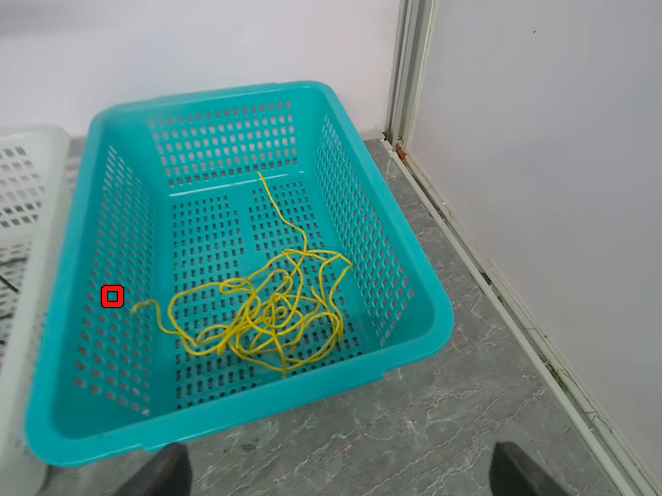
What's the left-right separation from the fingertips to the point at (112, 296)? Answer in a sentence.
The side offset from the fingertips to the point at (112, 296) works out to 0.179 m to the left.

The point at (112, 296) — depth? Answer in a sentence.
The point at (112, 296) is at a depth of 0.284 m.

